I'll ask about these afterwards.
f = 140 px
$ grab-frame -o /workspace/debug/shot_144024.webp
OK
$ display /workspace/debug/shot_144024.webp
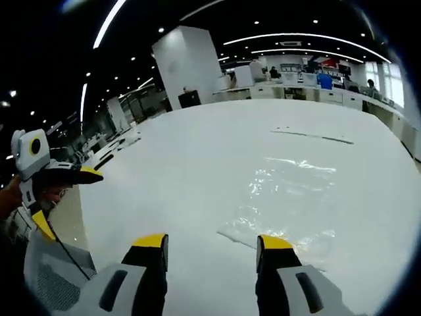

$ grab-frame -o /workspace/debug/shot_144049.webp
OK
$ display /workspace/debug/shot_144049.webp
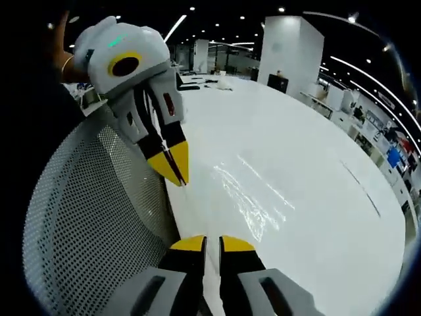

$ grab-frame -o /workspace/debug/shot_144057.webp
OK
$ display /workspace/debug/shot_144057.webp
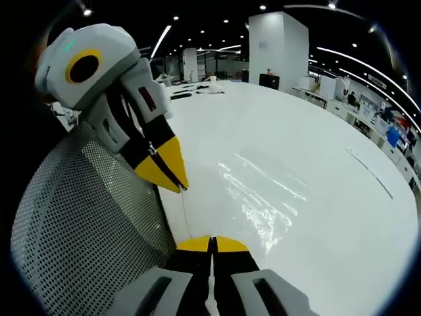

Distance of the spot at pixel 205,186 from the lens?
About 23.3 cm from the camera.
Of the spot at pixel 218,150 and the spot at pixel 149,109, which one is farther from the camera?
The spot at pixel 218,150 is more distant.
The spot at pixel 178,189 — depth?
It's about 13.9 cm away.
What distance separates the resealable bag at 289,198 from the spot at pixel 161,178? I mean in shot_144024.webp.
The distance is about 30.2 cm.
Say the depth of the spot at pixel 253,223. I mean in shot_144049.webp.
20.2 cm.
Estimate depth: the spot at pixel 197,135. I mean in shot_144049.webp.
Somewhere near 37.2 cm.
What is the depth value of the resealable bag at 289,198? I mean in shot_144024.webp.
Roughly 20.2 cm.
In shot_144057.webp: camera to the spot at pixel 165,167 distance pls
Depth: 13.0 cm.
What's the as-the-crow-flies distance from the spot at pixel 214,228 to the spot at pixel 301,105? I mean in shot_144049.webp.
Roughly 119.5 cm in a straight line.
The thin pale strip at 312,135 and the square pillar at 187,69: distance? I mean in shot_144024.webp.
It comes to 260.6 cm.
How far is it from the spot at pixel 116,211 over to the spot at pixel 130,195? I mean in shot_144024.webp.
The distance is about 6.0 cm.
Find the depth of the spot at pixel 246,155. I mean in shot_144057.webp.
29.5 cm or so.
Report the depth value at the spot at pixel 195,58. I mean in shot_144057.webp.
Depth: 432.8 cm.
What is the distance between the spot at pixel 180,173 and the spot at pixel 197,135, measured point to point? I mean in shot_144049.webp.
Looks like 24.5 cm.
